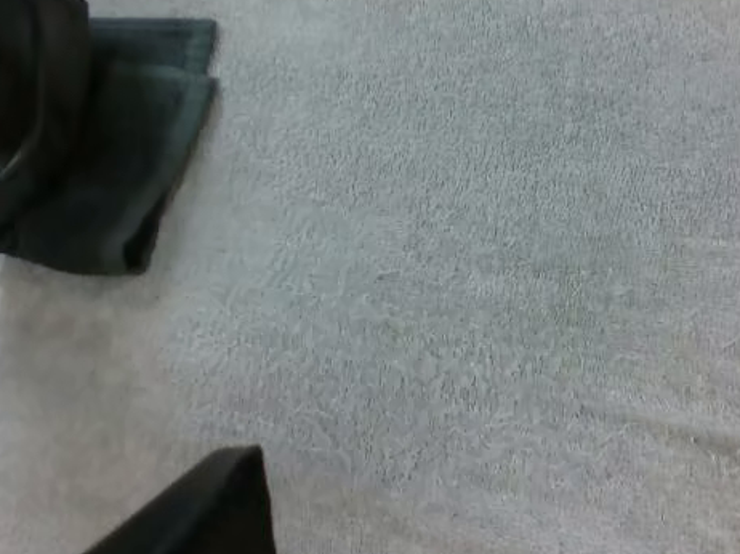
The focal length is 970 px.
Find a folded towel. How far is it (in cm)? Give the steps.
Pixel: (119, 164)
Edges: (48, 266), (147, 19)
Apparent size = √((147 - 48)² + (266 - 19)²) = 266 px
Actual size ≈ 16.0 cm
Depth = focal length × actual size / apparent size = 970 × 16.0 / 266 = 58.3 cm
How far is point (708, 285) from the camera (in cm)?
42.1
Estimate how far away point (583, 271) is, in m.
0.444
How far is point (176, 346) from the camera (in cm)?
51.7
